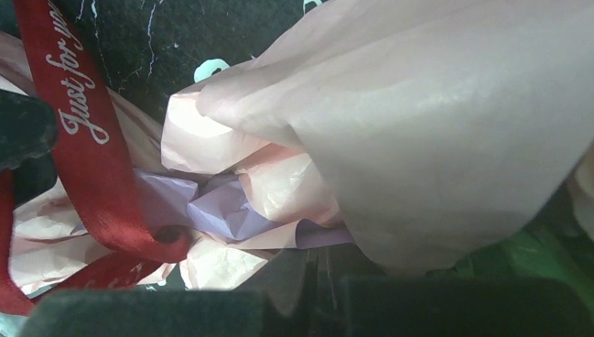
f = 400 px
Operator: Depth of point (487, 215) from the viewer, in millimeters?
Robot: About 70 mm from the camera.
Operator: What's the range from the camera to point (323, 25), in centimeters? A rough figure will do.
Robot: Estimated at 10 cm.
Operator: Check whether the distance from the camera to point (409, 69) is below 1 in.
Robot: no
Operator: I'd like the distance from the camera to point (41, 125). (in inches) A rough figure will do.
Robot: Close to 4 in.
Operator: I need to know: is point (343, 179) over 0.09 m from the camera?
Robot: no
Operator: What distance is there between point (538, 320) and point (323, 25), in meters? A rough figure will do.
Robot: Around 0.08 m.
